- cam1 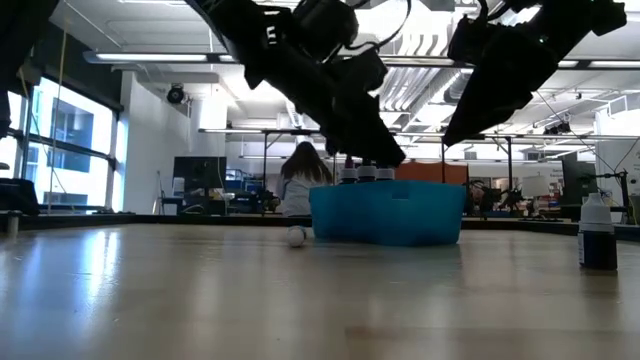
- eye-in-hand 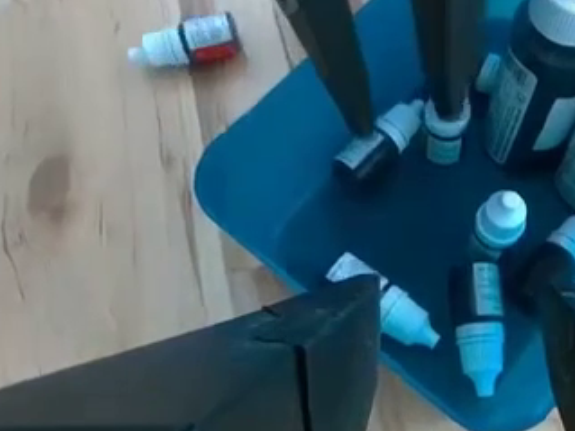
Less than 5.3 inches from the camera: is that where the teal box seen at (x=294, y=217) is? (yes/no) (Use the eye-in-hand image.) No.
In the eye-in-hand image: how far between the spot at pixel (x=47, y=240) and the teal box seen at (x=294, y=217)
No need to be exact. Roughly 4 inches.
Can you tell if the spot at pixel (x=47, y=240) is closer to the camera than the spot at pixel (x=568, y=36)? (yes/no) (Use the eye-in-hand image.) No.
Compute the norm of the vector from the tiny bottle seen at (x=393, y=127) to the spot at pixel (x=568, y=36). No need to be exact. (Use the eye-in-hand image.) Roughly 3 inches.
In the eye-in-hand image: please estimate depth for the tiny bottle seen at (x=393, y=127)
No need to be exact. Roughly 9 inches.
